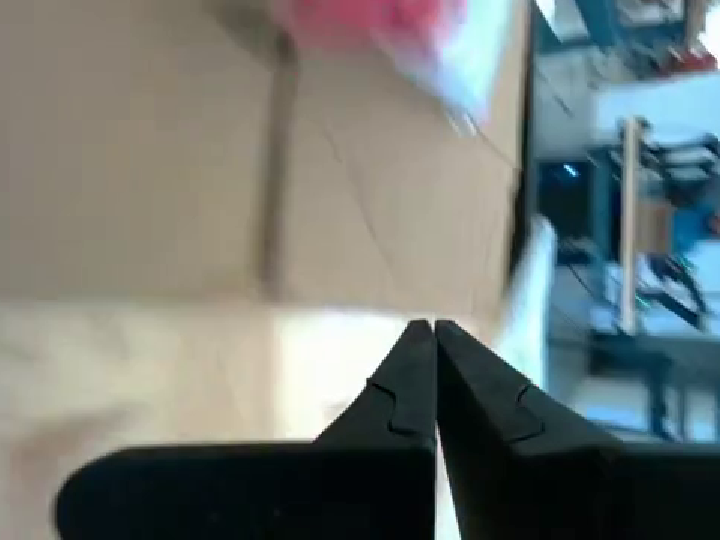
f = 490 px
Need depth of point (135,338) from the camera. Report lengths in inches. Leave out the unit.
5.7

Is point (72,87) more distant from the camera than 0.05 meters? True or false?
true

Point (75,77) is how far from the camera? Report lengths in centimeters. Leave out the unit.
12.8

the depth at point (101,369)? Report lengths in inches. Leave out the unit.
5.3

